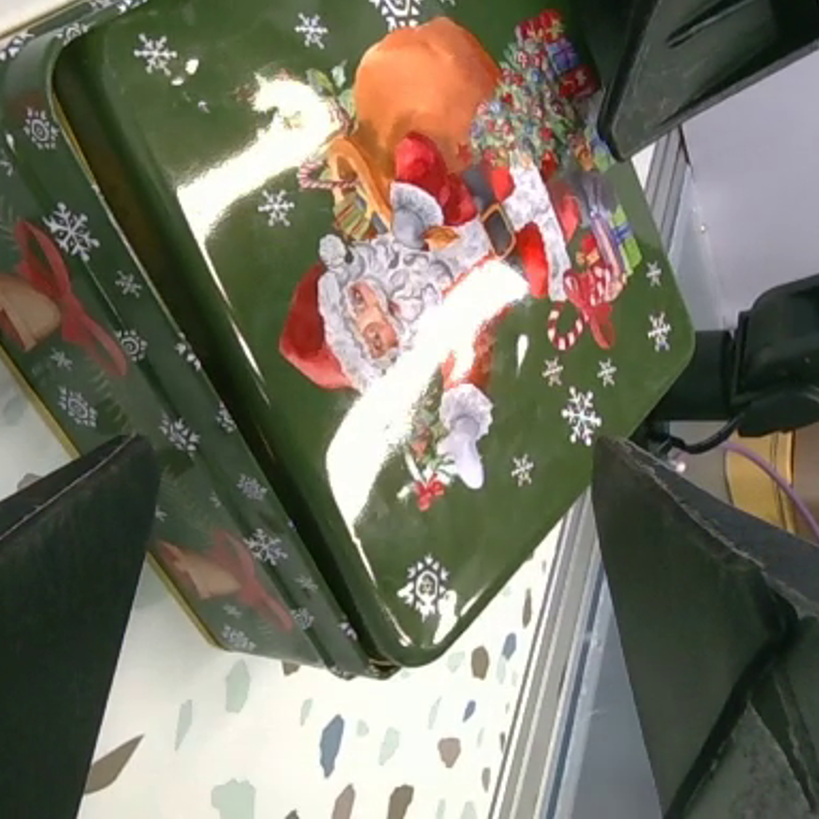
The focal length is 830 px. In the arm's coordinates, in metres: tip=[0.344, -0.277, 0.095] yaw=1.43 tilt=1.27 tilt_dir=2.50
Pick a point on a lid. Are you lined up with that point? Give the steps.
Lid: at (425, 297)
Where the gripper would land, going straight down: (246, 449)
Error right in the image ≈ 0.045 m
Error up in the image ≈ 0.037 m
Image right, in the arm's axes = (cos(yaw), sin(yaw)) = (cos(1.43), sin(1.43)) = (0.140, 0.990)
Image up, in the arm's axes = (-sin(yaw), cos(yaw)) = (-0.990, 0.140)
Move = error right × image right + error up × image up = 0.045 × (0.140, 0.990) + 0.037 × (-0.990, 0.140) = (-0.030, 0.050) m
Goal = tip + move = (0.344, -0.277) + (-0.030, 0.050) = (0.314, -0.227) m
Length of the move = √((-0.030)² + 0.050²) = 0.058 m
Lined up (within 0.02 m)? 0.058 ≥ 0.02, so no
